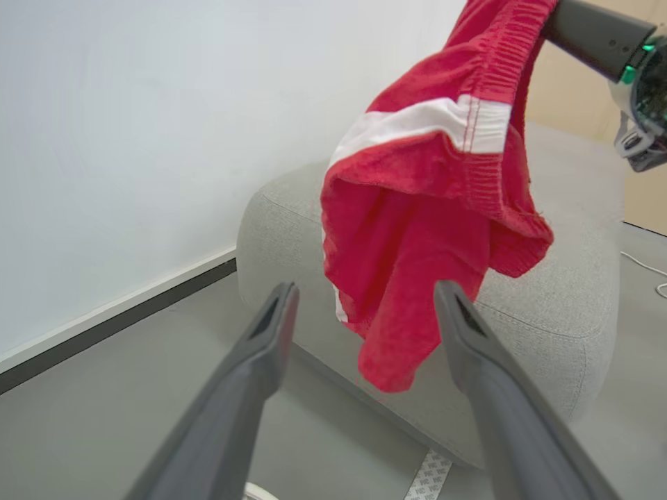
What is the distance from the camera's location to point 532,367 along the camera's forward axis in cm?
34.2

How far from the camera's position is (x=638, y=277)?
3.361 feet

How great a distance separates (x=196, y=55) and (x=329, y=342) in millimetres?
553

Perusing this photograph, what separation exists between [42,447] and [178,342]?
254 mm

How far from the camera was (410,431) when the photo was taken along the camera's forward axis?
20.11 inches

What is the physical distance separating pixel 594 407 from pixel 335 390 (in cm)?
52.6

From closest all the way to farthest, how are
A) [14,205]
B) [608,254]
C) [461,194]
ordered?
[461,194], [608,254], [14,205]

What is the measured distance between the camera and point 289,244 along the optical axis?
19.72 inches

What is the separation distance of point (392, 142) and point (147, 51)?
1.926 feet

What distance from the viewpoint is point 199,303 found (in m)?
0.792

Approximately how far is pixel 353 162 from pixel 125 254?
2.115 ft

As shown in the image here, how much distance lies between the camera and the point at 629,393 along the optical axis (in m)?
0.648

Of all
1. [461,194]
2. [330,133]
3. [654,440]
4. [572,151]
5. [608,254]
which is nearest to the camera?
[461,194]

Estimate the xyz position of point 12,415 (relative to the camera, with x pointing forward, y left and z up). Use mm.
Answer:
(539, 516, -266)

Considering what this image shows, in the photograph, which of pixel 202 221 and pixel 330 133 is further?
pixel 330 133

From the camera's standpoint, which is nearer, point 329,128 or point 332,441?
point 332,441

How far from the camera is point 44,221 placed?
0.538m

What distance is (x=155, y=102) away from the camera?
1.969ft

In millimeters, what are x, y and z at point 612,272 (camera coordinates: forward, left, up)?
(426, -381, -30)

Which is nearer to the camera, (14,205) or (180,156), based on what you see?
(14,205)

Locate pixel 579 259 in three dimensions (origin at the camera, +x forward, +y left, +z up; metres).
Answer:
(0.418, -0.325, -0.012)

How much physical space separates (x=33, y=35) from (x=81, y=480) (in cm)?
60.6

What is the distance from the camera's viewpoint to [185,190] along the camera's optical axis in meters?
0.705
